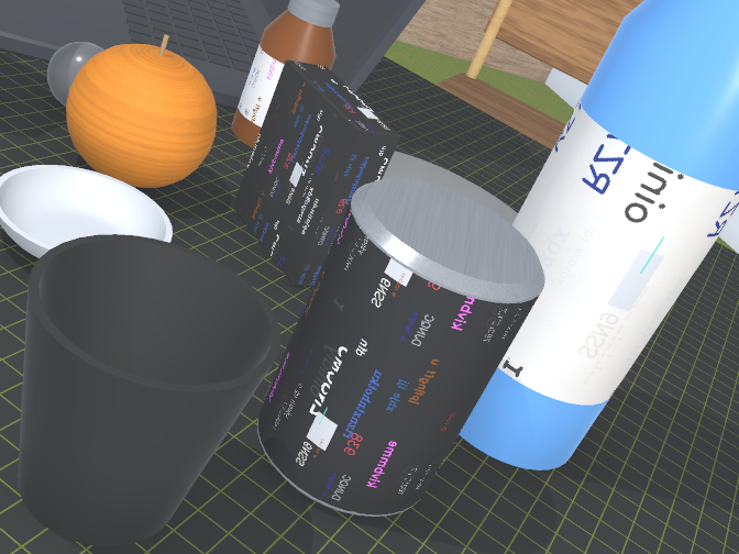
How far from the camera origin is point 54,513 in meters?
0.280

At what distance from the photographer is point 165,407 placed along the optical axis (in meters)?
0.248

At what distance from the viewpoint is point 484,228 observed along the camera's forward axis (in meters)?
0.330

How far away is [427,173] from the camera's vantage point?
62.0cm

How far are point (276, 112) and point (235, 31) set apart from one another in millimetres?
289

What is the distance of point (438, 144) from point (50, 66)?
1.060 ft

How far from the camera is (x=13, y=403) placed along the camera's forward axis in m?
0.323

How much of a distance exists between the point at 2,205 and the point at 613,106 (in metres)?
0.261

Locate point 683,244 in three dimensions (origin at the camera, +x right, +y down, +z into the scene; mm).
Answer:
(122, -13, 357)

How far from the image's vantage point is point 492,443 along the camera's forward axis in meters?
0.406

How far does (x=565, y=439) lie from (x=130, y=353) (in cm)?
19.9

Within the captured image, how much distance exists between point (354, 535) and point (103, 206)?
20.9cm

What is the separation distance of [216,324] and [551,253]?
0.143m

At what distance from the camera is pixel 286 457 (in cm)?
33.7

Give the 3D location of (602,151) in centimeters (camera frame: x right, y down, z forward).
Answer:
(8.9, -4.8, 35.1)

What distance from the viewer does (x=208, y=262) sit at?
304 mm

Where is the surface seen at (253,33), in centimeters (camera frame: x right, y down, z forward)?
(-9.5, -20.0, 75.1)

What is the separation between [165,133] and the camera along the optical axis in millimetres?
448
